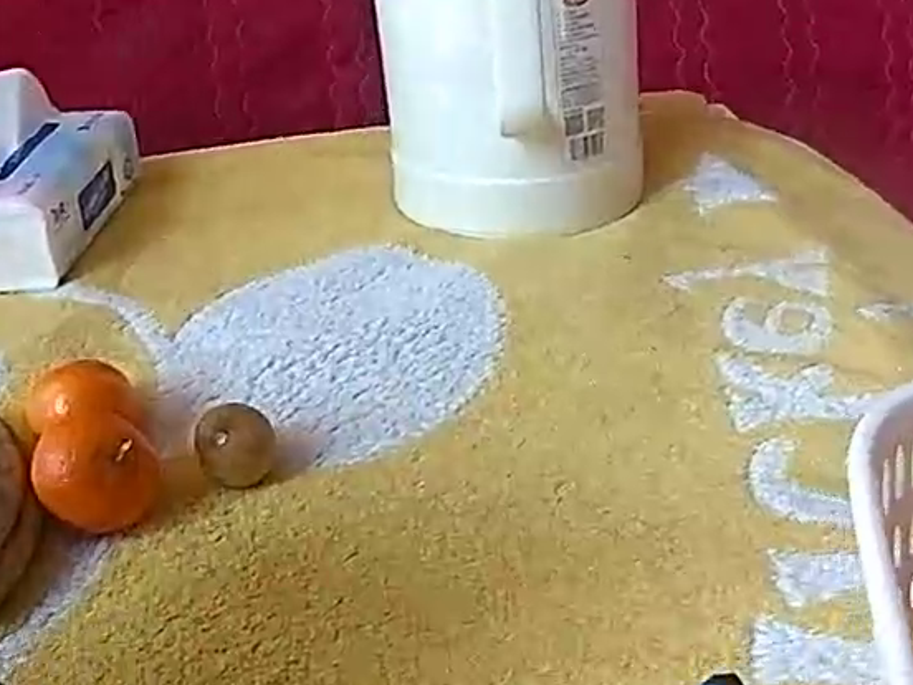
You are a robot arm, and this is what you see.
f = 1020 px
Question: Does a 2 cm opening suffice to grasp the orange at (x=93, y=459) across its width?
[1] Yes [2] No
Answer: [2] No

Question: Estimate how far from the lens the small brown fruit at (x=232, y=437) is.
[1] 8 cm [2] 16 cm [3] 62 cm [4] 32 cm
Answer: [4] 32 cm

